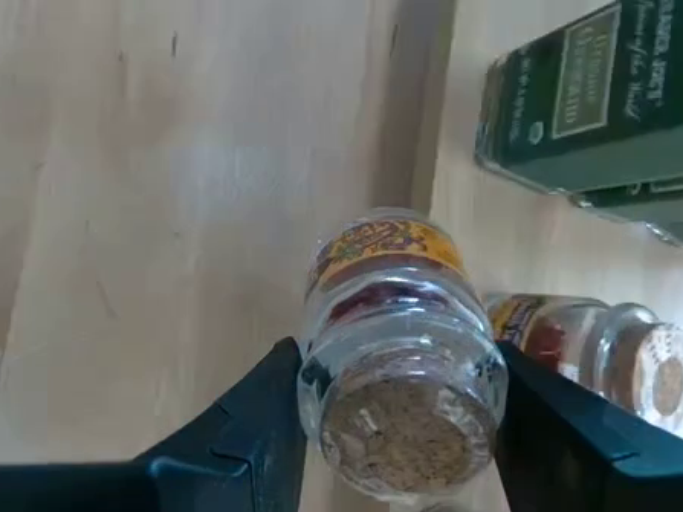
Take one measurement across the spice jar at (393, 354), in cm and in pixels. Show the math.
Actual span ≈ 3.5 cm
Endpoints: (304, 354), (500, 354)
Apparent span = 500 - 304 = 196 px
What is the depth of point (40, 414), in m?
0.149
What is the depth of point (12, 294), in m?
0.145
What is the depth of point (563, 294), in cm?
19.9
